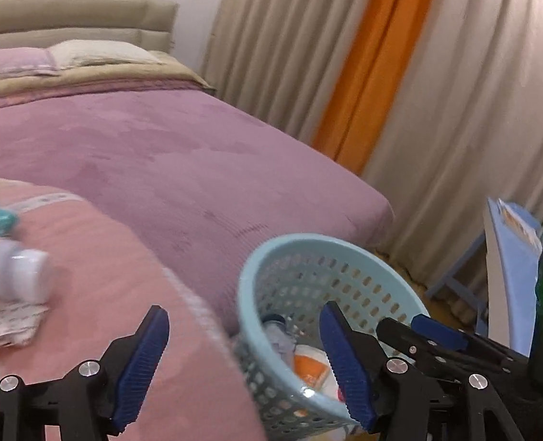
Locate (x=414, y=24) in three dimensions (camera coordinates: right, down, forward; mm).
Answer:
(885, -1179, 1332)

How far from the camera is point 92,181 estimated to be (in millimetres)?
615

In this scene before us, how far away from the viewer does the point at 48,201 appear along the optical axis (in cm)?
24.5

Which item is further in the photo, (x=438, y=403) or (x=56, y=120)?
(x=56, y=120)

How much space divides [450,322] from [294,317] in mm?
1527

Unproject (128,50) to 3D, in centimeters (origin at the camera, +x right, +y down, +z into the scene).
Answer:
(-82.4, -103.5, 139.5)

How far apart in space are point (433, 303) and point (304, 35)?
6.210 feet

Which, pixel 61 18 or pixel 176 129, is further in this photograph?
pixel 61 18

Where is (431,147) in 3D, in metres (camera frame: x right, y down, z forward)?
(0.909, -0.420, 1.465)

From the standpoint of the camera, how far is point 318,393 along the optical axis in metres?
0.210

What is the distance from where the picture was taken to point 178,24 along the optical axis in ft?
6.481

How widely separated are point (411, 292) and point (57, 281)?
0.421m

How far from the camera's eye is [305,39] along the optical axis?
1.709 meters

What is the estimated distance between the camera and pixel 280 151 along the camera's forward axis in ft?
3.862

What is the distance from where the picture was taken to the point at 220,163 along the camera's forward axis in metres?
0.898

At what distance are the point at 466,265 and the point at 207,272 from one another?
5.263 ft

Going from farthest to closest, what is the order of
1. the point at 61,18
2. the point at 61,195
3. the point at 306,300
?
the point at 61,18 → the point at 306,300 → the point at 61,195

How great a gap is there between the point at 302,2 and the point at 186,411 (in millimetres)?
2225

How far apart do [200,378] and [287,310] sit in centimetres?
29.5

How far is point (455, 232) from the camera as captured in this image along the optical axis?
1.480 metres

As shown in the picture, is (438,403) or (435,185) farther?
(435,185)

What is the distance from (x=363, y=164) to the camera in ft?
5.805

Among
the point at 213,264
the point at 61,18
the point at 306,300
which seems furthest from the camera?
the point at 61,18
